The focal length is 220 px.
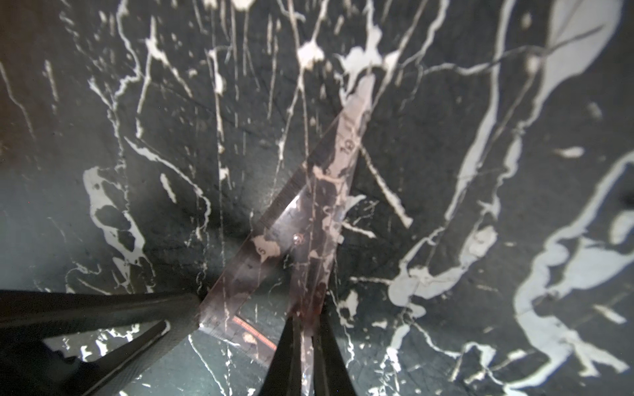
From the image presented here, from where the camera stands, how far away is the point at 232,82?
0.197 feet

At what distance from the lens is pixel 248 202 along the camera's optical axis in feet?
0.238

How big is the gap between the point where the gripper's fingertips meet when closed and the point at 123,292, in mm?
87

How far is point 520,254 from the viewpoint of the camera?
0.205 ft

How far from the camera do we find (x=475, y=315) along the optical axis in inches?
2.83

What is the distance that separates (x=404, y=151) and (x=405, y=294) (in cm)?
4.4

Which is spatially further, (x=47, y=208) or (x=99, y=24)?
(x=47, y=208)

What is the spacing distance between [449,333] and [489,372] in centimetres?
2.3

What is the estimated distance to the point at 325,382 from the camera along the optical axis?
0.199 ft

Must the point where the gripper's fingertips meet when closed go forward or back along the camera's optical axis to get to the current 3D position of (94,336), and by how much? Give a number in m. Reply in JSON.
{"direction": "forward", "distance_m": 0.023}

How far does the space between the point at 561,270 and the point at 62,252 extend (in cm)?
18.5

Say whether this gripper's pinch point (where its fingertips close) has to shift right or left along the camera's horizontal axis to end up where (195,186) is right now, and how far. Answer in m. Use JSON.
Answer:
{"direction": "left", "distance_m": 0.038}

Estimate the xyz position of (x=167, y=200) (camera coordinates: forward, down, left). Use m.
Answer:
(0.079, 0.000, 0.050)

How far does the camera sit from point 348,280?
7.4cm

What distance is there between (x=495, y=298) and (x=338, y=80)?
77 millimetres

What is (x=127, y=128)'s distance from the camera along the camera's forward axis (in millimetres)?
71

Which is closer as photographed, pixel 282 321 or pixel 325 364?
pixel 325 364

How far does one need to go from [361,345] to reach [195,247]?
71 mm

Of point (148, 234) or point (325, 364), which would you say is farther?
point (148, 234)

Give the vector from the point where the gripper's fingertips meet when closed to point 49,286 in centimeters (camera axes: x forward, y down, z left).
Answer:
(1.6, -1.0, 13.0)

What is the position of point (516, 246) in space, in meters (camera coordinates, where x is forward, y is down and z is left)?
(0.062, 0.012, -0.059)

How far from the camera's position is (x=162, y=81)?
6.3 centimetres

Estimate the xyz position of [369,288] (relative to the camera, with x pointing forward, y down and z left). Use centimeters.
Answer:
(7.4, 2.7, -2.1)

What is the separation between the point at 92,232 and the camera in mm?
91

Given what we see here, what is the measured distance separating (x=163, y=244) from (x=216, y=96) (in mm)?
58
